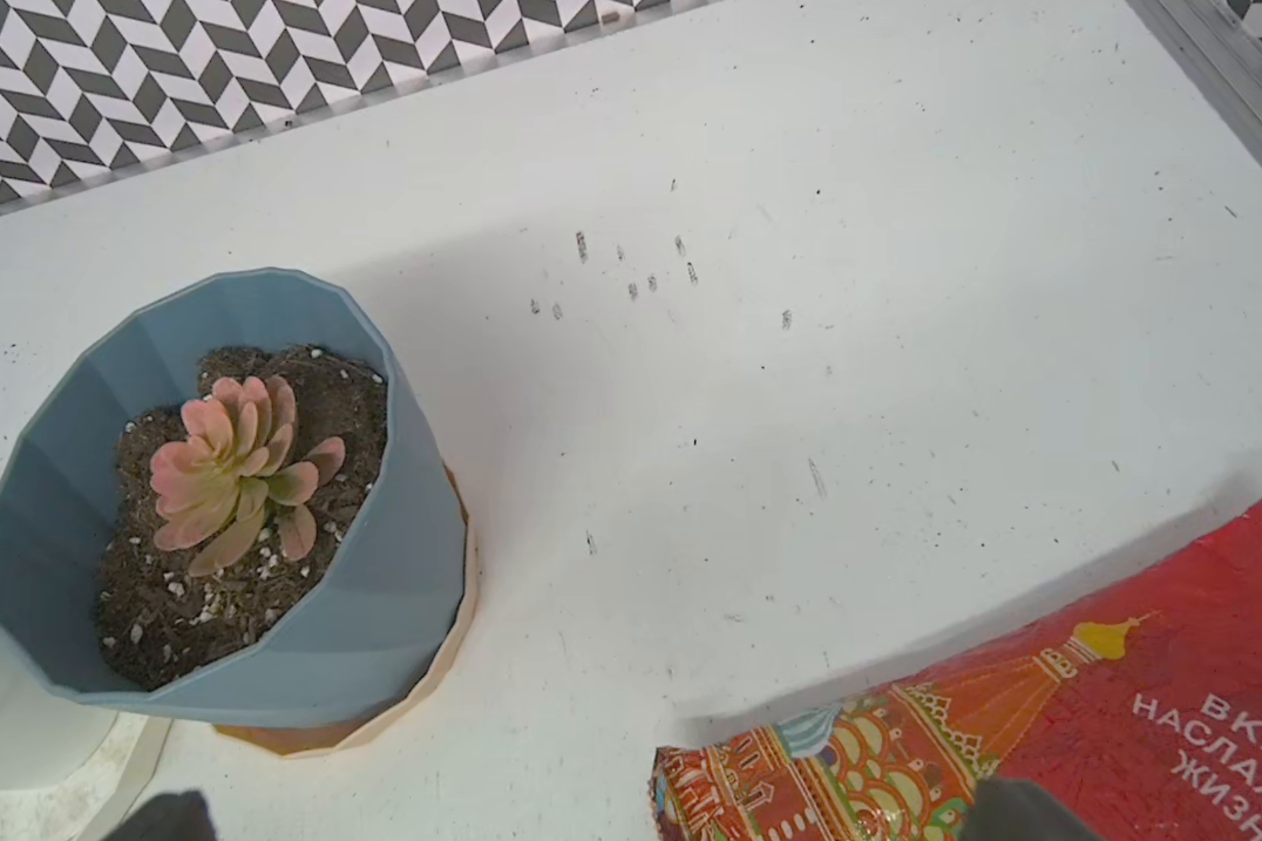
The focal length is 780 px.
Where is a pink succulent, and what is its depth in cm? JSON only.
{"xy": [228, 475], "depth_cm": 24.2}
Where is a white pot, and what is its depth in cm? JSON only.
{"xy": [1, 734], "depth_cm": 27.5}
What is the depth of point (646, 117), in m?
0.450
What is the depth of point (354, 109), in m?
0.541
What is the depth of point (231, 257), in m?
0.475
